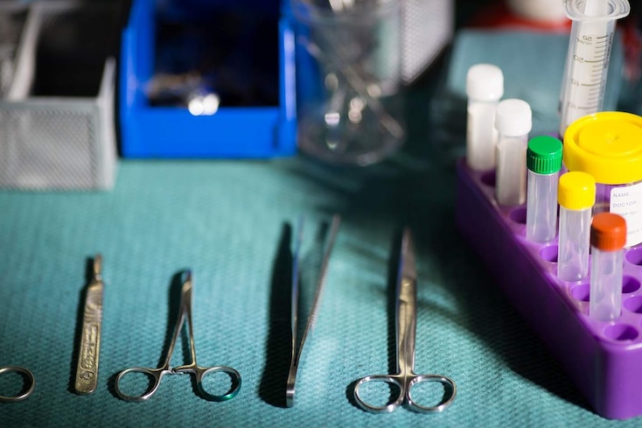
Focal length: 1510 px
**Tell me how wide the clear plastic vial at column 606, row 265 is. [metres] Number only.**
0.019

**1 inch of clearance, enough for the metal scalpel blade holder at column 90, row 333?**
yes

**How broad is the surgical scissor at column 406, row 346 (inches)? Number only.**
2.6

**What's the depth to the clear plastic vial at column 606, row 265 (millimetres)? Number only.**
945

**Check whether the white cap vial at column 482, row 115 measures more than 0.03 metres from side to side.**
no

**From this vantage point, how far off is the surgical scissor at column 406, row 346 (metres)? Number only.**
1.018

